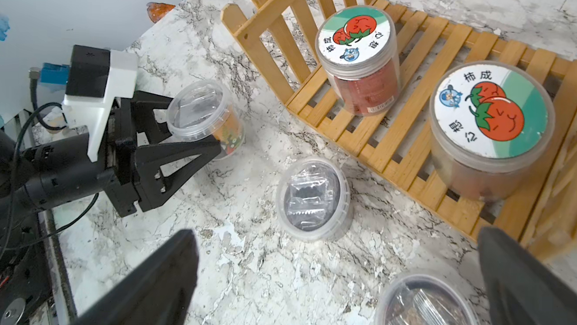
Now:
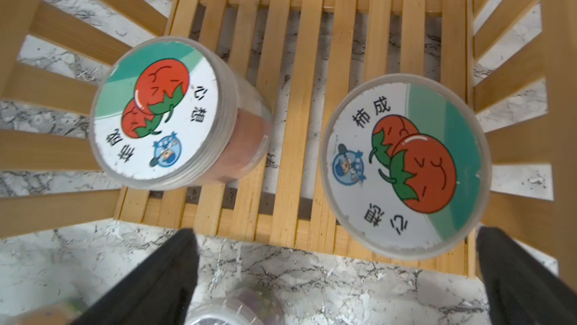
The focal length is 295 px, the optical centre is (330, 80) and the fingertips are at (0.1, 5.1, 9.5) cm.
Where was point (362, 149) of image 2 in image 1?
[463, 92]
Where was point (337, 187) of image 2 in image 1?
[439, 104]
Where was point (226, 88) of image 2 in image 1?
[392, 40]
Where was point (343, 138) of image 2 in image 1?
[453, 82]
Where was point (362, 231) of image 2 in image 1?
[444, 131]
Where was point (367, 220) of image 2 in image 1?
[450, 127]
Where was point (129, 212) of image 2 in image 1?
[294, 105]
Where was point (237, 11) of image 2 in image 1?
[403, 26]
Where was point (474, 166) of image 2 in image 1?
[538, 128]
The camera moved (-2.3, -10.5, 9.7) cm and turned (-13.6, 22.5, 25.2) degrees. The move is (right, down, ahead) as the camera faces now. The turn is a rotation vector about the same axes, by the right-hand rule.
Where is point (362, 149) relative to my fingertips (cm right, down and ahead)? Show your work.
Match in image 1: (463, 92)
Lens distortion: small
With the camera's turn undone = (463, 92) rotated by (13.6, -22.5, -25.2) degrees = (322, -6)
Shift in y = -6 − 149 = -155 px
Pixels from centre = -6 − 80 = -86 px
Depth = (focal length × move down − pixels from centre × move ahead) / shift = (295 × (-10.5) − (-86) × 9.7) / (-155) = (-3097.5 − (-834.2)) / (-155) = -2263.3 / (-155) = 14.6 cm
Right of the camera ≈ 1.6 cm
Down from the camera ≈ 3.2 cm
Offset = (right, down, depth) − fingertips = (1.6, 3.2, 14.6) − (0.1, 5.1, 9.5) = (1.5, -1.9, 5.1) cm
Between the fingers? no
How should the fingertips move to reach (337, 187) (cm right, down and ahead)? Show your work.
Match in image 1: (439, 104)
Lens distortion: small
With the camera's turn undone = (439, 104) rotated by (13.6, -22.5, -25.2) degrees = (307, 13)
Shift in y = 13 − 187 = -174 px
Pixels from centre = 13 − 80 = -67 px
Depth = (focal length × move down − pixels from centre × move ahead) / shift = (295 × (-10.5) − (-67) × 9.7) / (-174) = (-3097.5 − (-649.9)) / (-174) = -2447.6 / (-174) = 14.1 cm
Right of the camera ≈ 0.4 cm
Down from the camera ≈ 4.8 cm
Offset = (right, down, depth) − fingertips = (0.4, 4.8, 14.1) − (0.1, 5.1, 9.5) = (0.3, -0.3, 4.6) cm
Between the fingers? no
